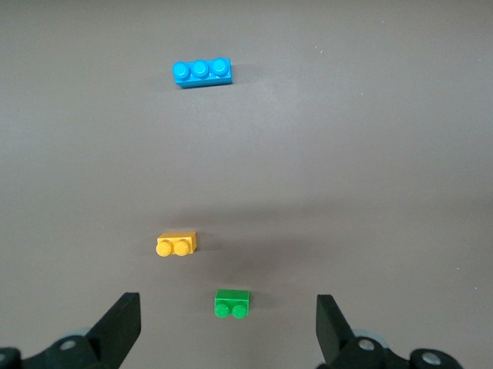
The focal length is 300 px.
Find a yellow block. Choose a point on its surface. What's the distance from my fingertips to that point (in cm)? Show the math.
Where the fingertips would meet: at (230, 300), depth ≈ 16.4 cm
Yellow block: at (180, 244), depth ≈ 51.9 cm
Forward = object depth − fingertip depth = 51.9 − 16.4 = 35.5 cm
Right of the fingertips ≈ -10.8 cm
Down from the fingertips ≈ 3.6 cm
Straight-line distance = √(forward² + right² + down²) = √(35.5² + (-10.8)² + 3.6²) = 37.3 cm
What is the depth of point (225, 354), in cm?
60.3
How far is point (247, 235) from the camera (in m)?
0.57
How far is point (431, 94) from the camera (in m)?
0.53
